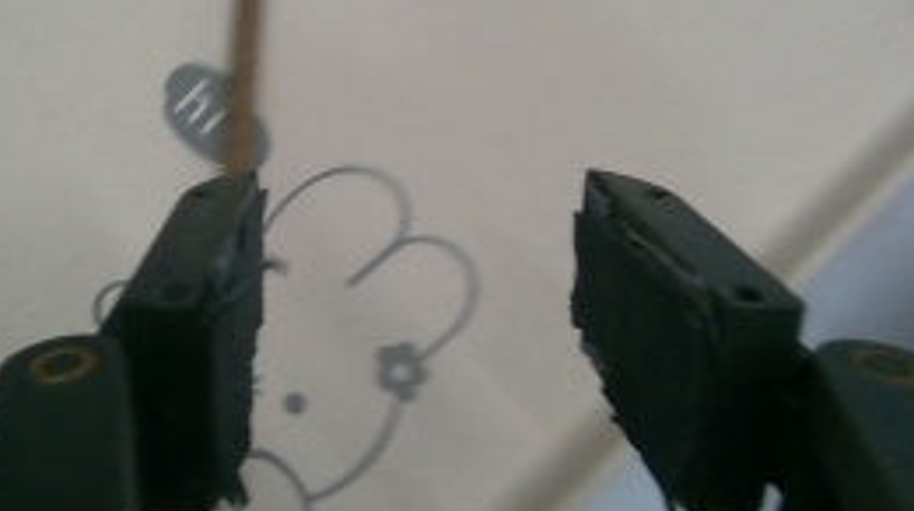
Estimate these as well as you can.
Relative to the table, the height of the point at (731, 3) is 0.0 cm.
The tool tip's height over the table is 6.2 cm.
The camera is 17.3 cm above the table.
